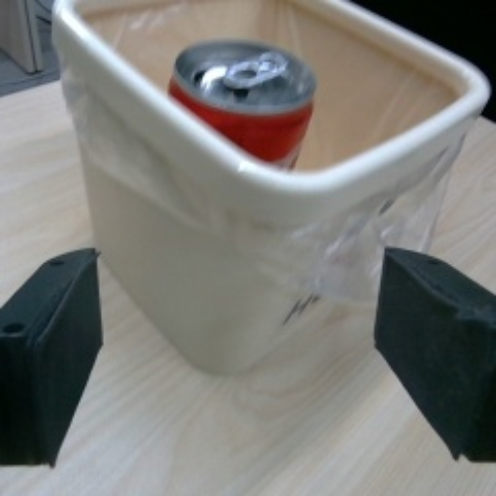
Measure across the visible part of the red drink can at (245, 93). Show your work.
True size ≈ 5.4 cm
Edge pixels: (174, 65), (308, 119)
Size in the image = √((308 − 174)² + (119 − 65)²) = 144 px
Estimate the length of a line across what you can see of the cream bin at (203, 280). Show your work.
True size ≈ 18.4 cm
Edge pixels: (85, 187), (445, 187)
Size in the image = 445 − 85 = 360 px
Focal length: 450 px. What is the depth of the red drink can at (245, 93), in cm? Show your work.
Depth = focal length × true size ÷ size in the image = 450 × 5.4 ÷ 144 = 16.9 cm
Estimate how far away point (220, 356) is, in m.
0.235
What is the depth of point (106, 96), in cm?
17.2
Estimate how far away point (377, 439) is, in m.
0.240
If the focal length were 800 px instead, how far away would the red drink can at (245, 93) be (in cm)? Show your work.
Depth = focal length × true size ÷ size in the image = 800 × 5.4 ÷ 144 = 30.0 cm
